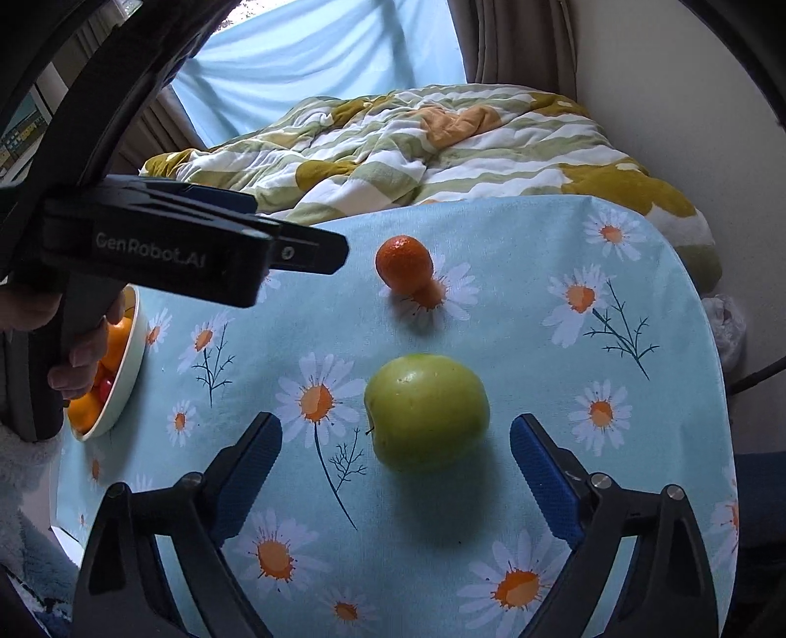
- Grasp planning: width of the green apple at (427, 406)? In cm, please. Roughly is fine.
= 5
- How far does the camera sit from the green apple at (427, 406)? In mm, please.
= 108
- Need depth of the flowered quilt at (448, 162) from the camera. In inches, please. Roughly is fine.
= 23
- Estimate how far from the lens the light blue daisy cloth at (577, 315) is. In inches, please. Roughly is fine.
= 6
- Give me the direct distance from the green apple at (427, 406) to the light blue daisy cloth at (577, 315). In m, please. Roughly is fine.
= 0.12
